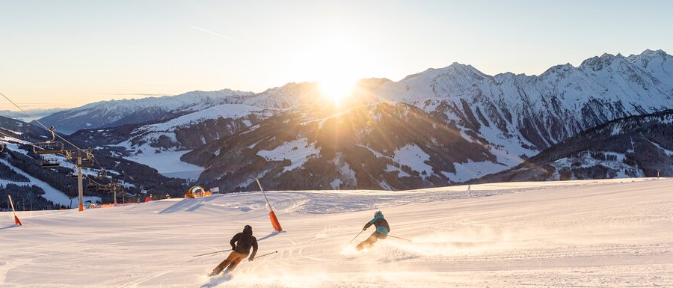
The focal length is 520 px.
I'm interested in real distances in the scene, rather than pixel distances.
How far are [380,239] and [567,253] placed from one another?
6.07 m

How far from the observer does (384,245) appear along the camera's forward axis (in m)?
14.1

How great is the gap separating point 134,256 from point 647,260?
15.3m

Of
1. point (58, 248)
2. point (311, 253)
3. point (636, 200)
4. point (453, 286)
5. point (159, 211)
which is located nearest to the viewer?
point (453, 286)

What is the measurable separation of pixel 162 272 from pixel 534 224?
1046 centimetres

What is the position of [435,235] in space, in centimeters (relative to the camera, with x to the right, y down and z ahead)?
(309, 283, 1576)

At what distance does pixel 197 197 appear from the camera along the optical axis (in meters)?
44.4

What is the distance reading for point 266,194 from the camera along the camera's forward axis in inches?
1787

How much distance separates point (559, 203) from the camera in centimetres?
2052

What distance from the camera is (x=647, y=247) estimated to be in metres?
9.37

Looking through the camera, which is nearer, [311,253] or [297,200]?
[311,253]

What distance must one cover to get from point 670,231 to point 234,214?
28.8 metres

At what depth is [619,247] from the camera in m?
9.77

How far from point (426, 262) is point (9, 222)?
28.0 meters

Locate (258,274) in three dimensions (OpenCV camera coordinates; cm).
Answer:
(-177, 304, 1228)

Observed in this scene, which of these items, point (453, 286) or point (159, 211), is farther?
point (159, 211)

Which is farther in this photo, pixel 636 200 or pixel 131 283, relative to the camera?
pixel 636 200

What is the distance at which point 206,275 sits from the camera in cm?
1278

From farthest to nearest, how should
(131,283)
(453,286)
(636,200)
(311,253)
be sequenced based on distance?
(636,200)
(311,253)
(131,283)
(453,286)

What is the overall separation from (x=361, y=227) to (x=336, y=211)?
50.7 feet

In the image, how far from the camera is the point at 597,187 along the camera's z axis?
102ft

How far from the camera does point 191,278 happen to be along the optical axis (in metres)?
12.6

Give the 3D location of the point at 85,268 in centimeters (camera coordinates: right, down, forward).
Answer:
(-721, 361, 1593)
